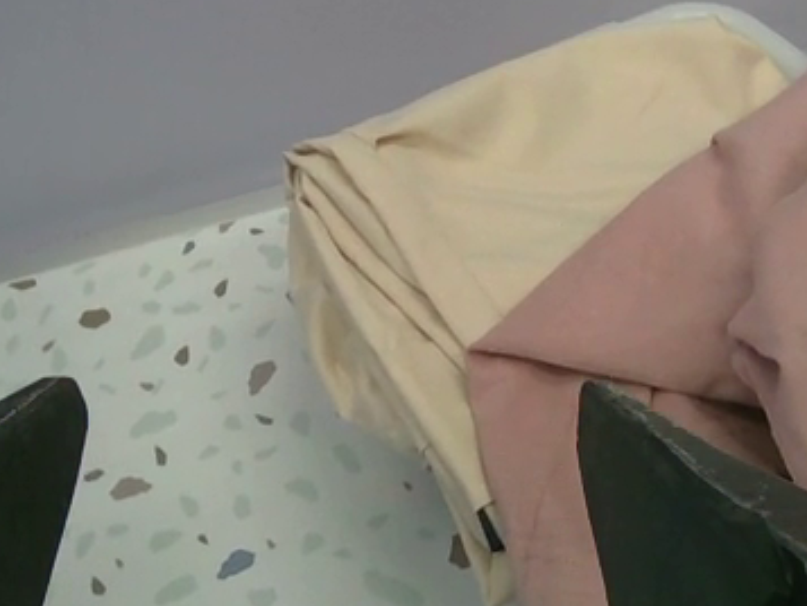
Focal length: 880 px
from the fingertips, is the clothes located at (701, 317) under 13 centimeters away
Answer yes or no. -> no
